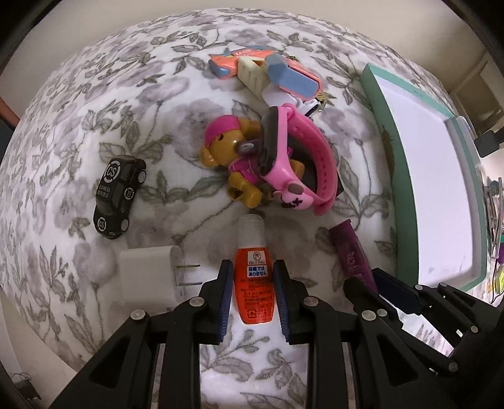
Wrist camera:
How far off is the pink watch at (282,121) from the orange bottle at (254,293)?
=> About 10.1 cm
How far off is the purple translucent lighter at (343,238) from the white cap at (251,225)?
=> About 7.1 cm
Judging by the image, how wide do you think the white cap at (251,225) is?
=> About 1.8 cm
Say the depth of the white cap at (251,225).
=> About 13.3 cm
